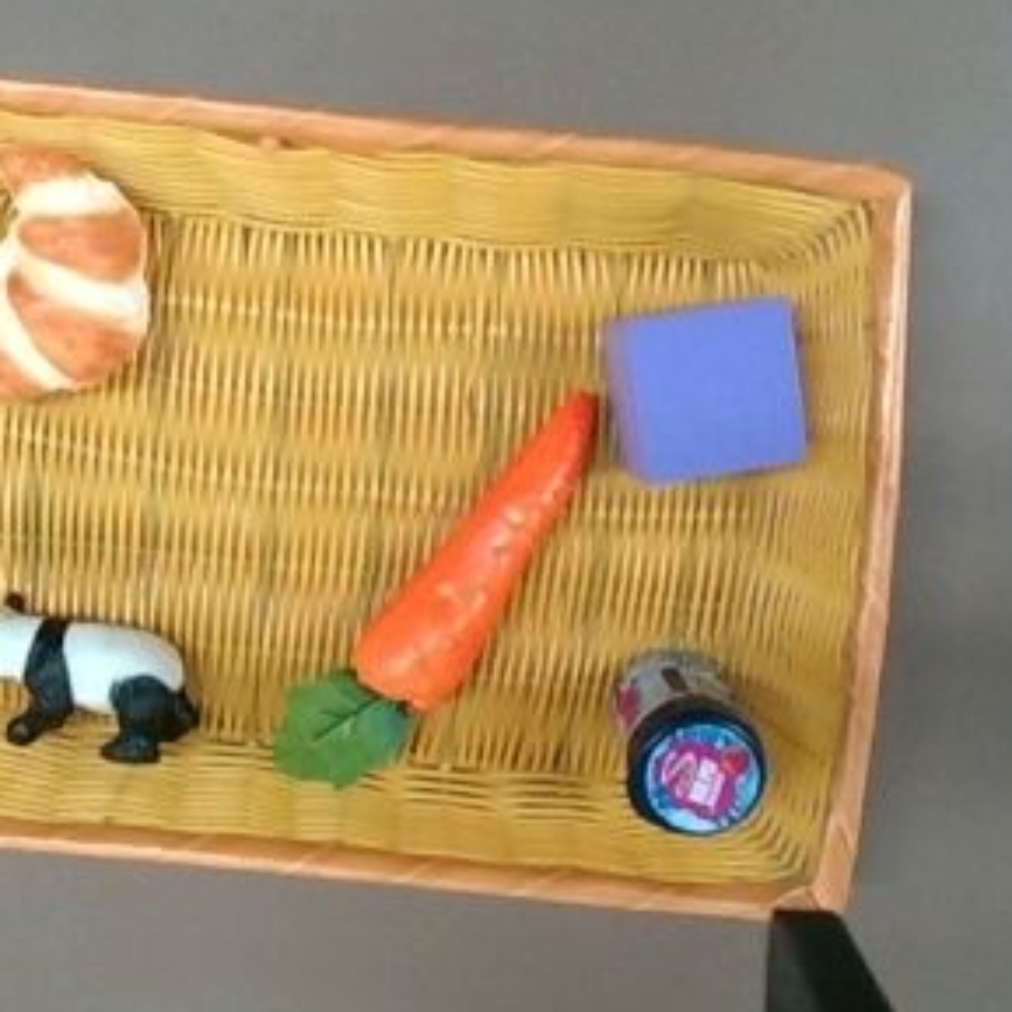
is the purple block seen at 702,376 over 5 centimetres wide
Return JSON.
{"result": true}
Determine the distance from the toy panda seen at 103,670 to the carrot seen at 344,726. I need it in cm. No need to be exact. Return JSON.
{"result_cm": 10}
